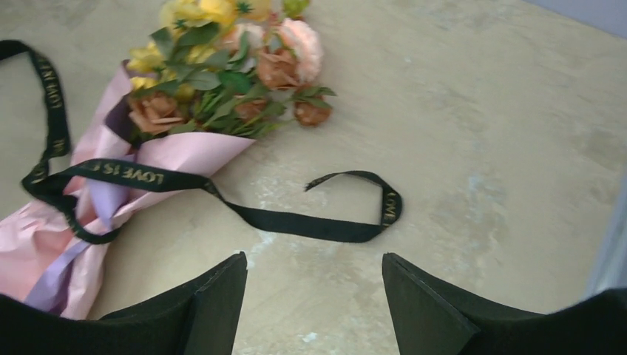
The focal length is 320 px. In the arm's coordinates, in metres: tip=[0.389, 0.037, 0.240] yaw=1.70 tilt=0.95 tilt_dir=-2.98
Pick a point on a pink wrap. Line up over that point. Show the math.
Pink wrap: pixel (35, 234)
Where the gripper would land: (324, 255)
Gap right in the image ≈ -0.280 m
Gap up in the image ≈ 0.020 m
Image right, in the arm's axes = (cos(yaw), sin(yaw)) = (cos(1.70), sin(1.70)) = (-0.129, 0.992)
Image up, in the arm's axes = (-sin(yaw), cos(yaw)) = (-0.992, -0.129)
Move = gap right × image right + gap up × image up = -0.280 × (-0.129, 0.992) + 0.020 × (-0.992, -0.129) = (0.016, -0.280) m
New position = tip + move = (0.389, 0.037) + (0.016, -0.280) = (0.405, -0.243) m
Distance to move = √(0.016² + (-0.280)²) = 0.280 m
Lined up already (within 0.02 m)? 0.280 ≥ 0.02, so no
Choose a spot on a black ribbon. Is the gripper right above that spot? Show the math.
Black ribbon: pixel (123, 173)
Where the gripper would land: (324, 255)
Gap right in the image ≈ -0.186 m
Gap up in the image ≈ 0.077 m
Image right, in the arm's axes = (cos(yaw), sin(yaw)) = (cos(1.70), sin(1.70)) = (-0.129, 0.992)
Image up, in the arm's axes = (-sin(yaw), cos(yaw)) = (-0.992, -0.129)
Move = gap right × image right + gap up × image up = -0.186 × (-0.129, 0.992) + 0.077 × (-0.992, -0.129) = (-0.052, -0.194) m
New position = tip + move = (0.389, 0.037) + (-0.052, -0.194) = (0.337, -0.157) m
Distance to move = √((-0.052)² + (-0.194)²) = 0.201 m
Lined up (within 0.02 m)? 0.201 ≥ 0.02, so no
